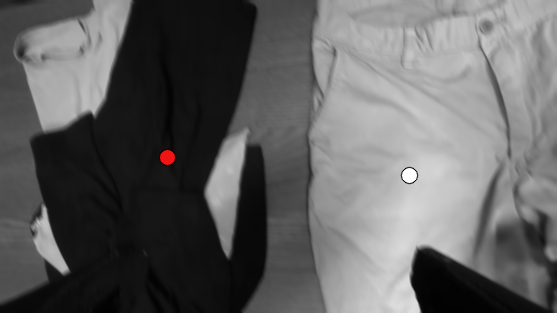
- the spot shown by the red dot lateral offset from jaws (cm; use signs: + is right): -15.7
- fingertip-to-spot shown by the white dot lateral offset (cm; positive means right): 16.9
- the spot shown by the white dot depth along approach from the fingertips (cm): 24.8
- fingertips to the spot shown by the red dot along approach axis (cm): 28.2
